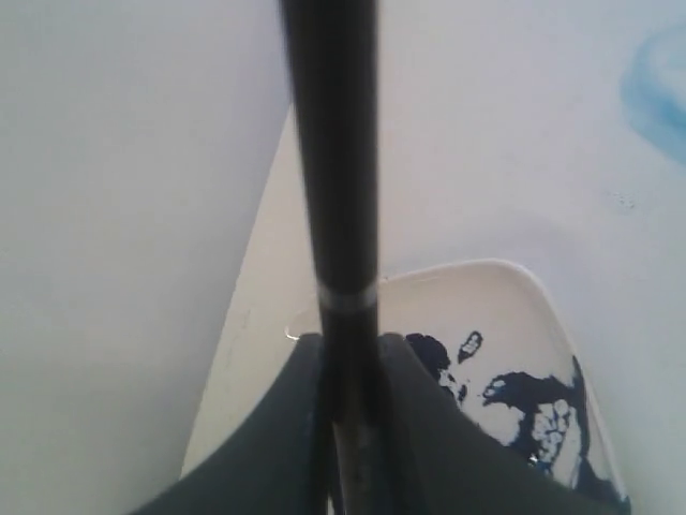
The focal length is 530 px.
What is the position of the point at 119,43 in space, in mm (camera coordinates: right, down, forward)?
(-177, -152, 423)

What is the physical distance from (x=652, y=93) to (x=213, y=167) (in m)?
0.394

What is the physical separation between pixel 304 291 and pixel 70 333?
0.264 meters

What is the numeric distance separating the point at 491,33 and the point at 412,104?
0.219 ft

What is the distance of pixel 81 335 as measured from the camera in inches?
21.17

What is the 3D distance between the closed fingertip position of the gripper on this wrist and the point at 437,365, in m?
0.204

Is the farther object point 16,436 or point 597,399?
point 16,436

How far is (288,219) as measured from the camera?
0.457 metres

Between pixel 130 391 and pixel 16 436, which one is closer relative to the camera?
pixel 16 436

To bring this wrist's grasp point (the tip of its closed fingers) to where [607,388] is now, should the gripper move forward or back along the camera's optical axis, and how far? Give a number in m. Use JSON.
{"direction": "forward", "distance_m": 0.121}

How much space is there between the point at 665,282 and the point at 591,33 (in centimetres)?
12.2

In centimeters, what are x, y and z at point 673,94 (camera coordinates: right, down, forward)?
(14.1, -6.0, 22.7)

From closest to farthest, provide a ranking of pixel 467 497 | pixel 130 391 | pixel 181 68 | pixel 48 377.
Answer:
pixel 467 497 → pixel 181 68 → pixel 48 377 → pixel 130 391

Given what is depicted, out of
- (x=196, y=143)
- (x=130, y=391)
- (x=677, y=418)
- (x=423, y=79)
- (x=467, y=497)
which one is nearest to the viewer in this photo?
(x=467, y=497)

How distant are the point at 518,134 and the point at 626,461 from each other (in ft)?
0.539

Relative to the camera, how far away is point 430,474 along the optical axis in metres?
0.067

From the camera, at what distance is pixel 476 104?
0.308 meters

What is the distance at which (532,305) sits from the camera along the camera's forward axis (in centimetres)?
26.1

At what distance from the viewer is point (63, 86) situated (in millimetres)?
414

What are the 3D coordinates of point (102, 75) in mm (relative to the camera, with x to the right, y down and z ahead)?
(-192, -128, 428)

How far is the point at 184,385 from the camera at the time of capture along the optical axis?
2.156 feet

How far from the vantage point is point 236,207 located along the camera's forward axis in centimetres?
56.6

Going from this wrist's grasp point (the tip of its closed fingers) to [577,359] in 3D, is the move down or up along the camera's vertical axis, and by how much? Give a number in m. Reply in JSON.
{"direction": "down", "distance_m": 0.026}

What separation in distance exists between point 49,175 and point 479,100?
349mm

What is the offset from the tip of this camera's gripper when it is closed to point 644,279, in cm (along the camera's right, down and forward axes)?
(13.0, -1.4, 11.2)

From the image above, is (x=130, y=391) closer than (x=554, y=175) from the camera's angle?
No

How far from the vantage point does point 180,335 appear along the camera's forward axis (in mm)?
614
